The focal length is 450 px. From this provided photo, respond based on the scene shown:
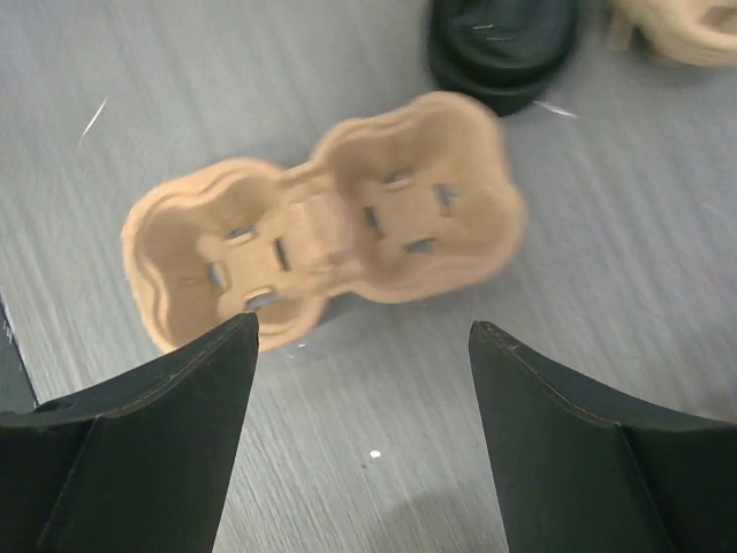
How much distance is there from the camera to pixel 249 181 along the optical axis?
248 millimetres

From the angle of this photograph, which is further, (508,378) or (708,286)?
(708,286)

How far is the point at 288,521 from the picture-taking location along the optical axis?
0.279 meters

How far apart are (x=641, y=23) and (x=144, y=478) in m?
0.292

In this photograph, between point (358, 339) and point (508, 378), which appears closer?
point (508, 378)

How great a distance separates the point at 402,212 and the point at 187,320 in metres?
0.143

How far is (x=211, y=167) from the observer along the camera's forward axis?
24.2 centimetres

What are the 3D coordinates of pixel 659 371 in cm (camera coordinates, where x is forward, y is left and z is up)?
(27.0, -17.5, -5.8)

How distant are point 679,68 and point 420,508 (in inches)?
12.39

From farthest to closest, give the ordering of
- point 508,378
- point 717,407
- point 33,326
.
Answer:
point 33,326 → point 717,407 → point 508,378

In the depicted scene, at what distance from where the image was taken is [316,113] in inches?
11.27

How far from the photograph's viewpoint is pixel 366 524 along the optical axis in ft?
0.906

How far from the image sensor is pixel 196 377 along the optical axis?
0.098 m

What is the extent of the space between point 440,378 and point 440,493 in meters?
0.070

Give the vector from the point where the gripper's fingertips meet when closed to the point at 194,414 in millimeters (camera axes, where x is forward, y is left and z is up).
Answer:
(-52, 35, -12)

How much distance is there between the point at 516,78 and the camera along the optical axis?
0.243 meters

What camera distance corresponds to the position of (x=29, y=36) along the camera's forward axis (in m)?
0.298

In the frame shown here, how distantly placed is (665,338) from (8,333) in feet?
1.364

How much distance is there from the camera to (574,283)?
27.5 cm

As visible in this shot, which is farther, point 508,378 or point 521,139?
point 521,139

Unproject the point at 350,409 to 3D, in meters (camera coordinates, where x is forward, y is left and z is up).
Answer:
(0.279, 0.012, -0.083)

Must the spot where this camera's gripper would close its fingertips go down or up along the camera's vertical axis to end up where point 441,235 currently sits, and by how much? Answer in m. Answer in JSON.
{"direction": "up", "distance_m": 0.043}

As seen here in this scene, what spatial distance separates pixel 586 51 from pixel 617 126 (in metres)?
0.051

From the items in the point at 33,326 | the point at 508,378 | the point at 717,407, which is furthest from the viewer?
the point at 33,326

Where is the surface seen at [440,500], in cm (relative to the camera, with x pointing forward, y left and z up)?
(27.4, -4.3, -13.7)

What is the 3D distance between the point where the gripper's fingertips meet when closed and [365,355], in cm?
13.4

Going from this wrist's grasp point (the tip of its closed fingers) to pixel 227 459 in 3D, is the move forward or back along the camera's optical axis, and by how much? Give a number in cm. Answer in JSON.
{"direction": "back", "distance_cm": 2.9}
